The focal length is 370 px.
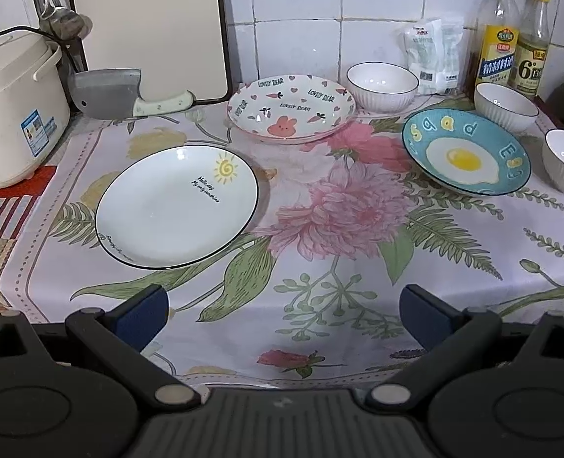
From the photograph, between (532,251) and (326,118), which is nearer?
(532,251)

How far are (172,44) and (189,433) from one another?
0.628m

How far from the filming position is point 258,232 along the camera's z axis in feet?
1.397

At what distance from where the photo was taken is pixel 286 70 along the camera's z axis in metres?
0.642

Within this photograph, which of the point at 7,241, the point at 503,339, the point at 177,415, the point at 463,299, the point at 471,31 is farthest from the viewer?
the point at 471,31

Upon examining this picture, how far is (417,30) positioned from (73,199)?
24.42 inches

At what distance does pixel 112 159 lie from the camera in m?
0.533

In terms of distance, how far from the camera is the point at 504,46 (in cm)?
51.0

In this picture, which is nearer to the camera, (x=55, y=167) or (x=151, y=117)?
(x=55, y=167)

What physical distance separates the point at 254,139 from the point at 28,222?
0.367 meters

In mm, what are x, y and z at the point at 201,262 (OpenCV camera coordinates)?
(-88, 37, 400)

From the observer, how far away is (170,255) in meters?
0.407

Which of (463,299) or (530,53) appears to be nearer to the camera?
(463,299)

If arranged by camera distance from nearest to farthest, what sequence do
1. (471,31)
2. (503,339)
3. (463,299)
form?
(503,339)
(463,299)
(471,31)

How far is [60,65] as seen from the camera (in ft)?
1.835

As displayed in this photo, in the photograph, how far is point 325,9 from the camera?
0.547m

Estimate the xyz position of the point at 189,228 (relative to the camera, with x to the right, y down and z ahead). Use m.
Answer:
(-0.111, -0.001, 0.433)

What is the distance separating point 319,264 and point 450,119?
341 mm

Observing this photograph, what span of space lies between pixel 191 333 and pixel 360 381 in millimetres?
228

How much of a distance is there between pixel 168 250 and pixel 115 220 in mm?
83

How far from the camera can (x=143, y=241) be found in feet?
1.384

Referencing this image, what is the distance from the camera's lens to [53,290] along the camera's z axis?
38.0cm

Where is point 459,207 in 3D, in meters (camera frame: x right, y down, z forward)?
(0.228, -0.025, 0.434)
